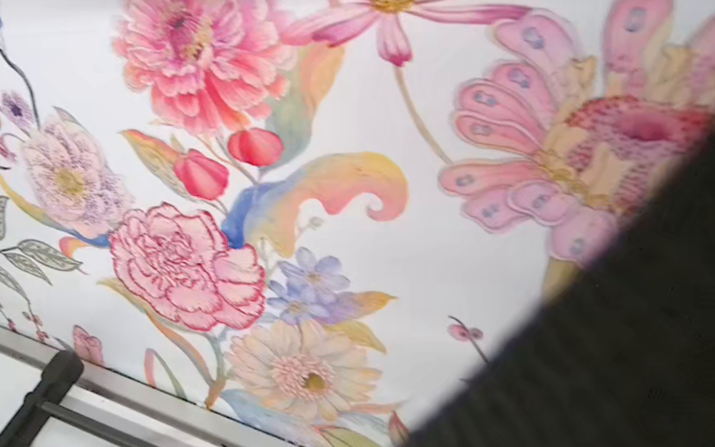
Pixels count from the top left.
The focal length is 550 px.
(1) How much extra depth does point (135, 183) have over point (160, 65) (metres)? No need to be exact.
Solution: 0.07 m
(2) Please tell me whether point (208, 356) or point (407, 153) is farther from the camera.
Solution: Point (208, 356)
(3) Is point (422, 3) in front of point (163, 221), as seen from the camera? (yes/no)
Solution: Yes
